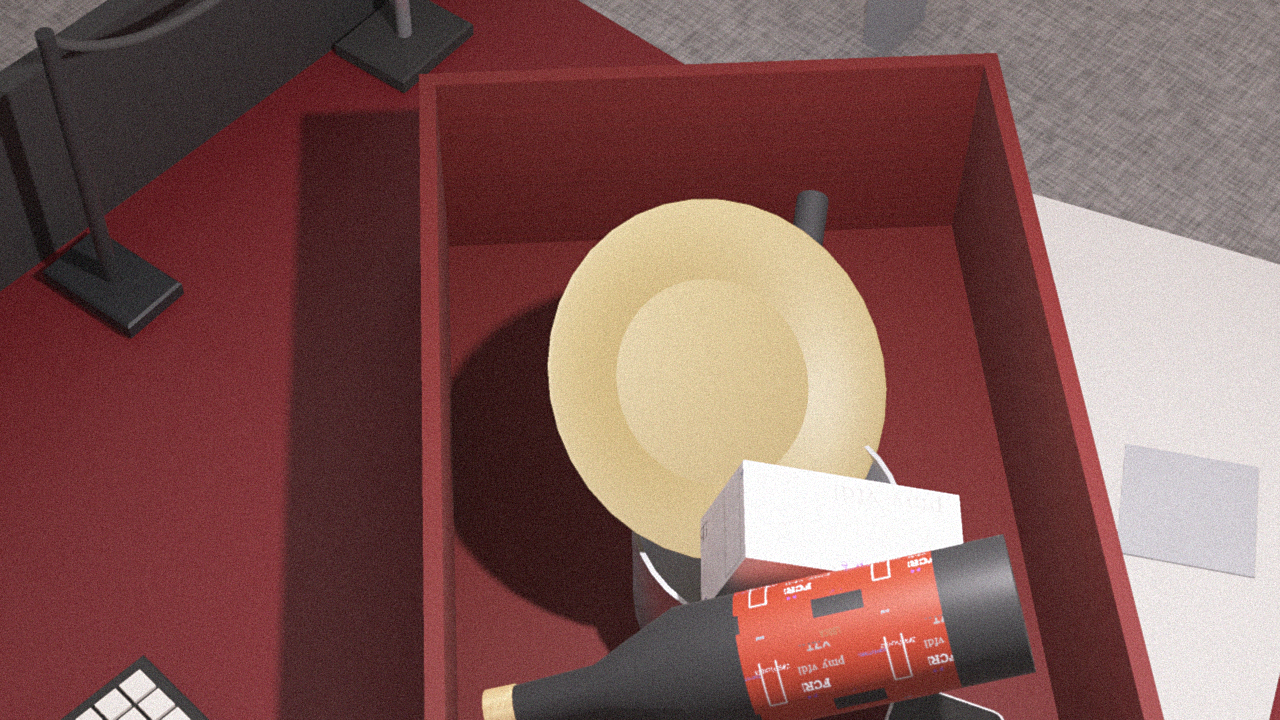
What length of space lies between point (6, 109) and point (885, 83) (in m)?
0.60

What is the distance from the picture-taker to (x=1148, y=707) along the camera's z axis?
3.756 feet

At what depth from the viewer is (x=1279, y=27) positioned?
112.18 inches

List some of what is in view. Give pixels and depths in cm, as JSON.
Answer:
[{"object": "tile", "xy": [1188, 510], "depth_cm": 142.8}]

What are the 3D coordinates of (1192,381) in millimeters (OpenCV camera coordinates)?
(394, 15, 1500)

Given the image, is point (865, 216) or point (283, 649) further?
point (865, 216)

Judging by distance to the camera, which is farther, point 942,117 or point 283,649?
point 942,117

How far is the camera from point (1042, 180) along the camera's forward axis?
2.67m

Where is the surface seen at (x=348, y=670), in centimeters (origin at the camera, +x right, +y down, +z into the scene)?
(-18.6, 19.9, 134.4)

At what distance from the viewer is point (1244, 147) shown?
2.71 metres

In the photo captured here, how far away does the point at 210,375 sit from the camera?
4.883 ft

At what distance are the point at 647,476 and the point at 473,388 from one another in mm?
232

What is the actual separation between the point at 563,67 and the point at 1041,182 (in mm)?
1133

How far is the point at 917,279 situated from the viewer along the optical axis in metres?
1.55

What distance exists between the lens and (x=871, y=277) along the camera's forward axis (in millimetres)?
1550

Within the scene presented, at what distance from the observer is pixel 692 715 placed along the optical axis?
1.13m

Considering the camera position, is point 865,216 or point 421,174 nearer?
point 421,174

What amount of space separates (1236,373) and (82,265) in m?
0.84
